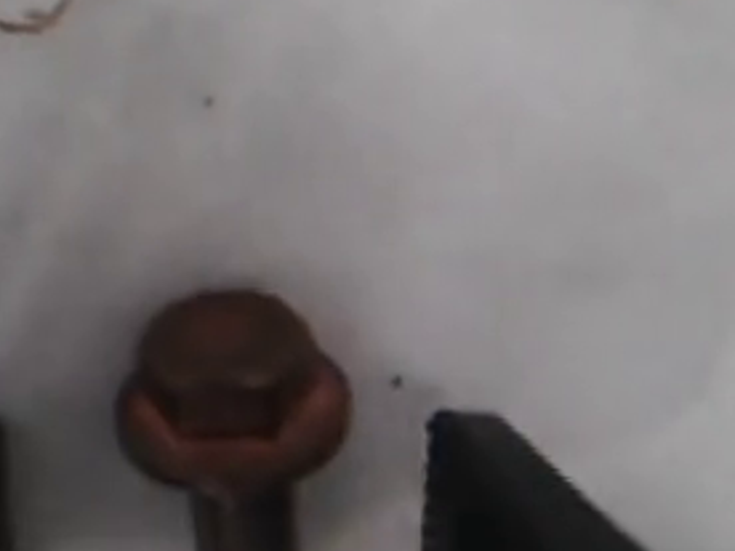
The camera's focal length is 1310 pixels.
How far from the rusty bolt at <238, 483> is the spot at pixel <581, 166>?
a: 9.1 cm
b: 4.5 cm
Answer:
b
How far from the spot at pixel <211, 294> is the spot at pixel <422, 240>?
a: 2.1 cm
b: 1.1 cm
c: 4.0 cm
Answer:
a
How far from the spot at pixel <67, 264> is the spot at pixel <541, 509>?
a: 4.4 cm
b: 7.9 cm
c: 1.4 cm
d: 2.5 cm
Answer:
a
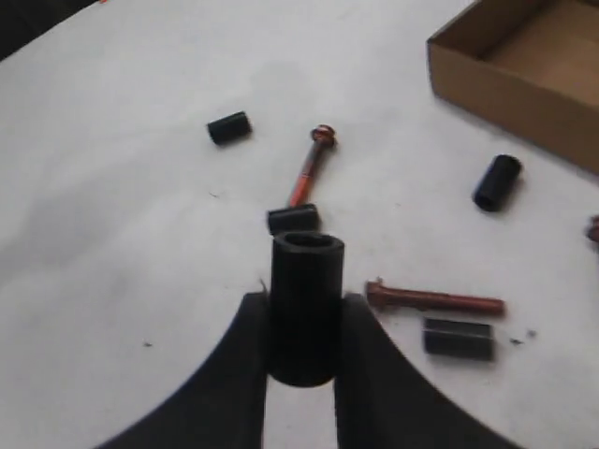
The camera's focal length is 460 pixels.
How far from the spot at pixel <18, 145> is the sleeve at <307, 281>?
a: 45.0 cm
b: 28.7 cm
c: 18.3 cm
Answer:
a
How far from the spot at pixel <170, 20> is the spot at pixel <536, 312>?
a: 26.9 cm
b: 45.8 cm
Answer:
b
How far from the spot at pixel <280, 378> is the spot at pixel <481, 83>?
a: 36.6 cm
b: 25.6 cm
Answer:
b
